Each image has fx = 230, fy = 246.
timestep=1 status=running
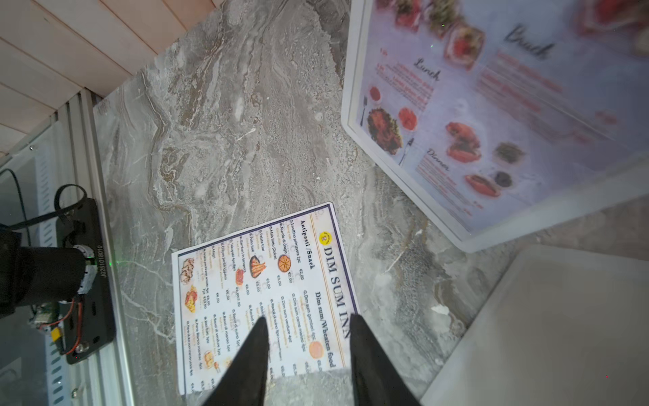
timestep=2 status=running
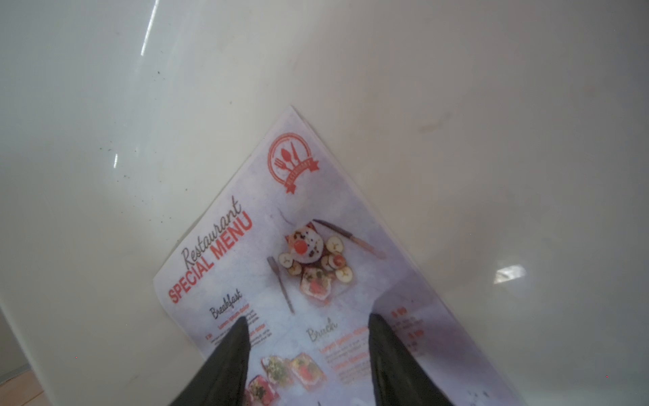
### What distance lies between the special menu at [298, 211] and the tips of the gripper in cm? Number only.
4.7

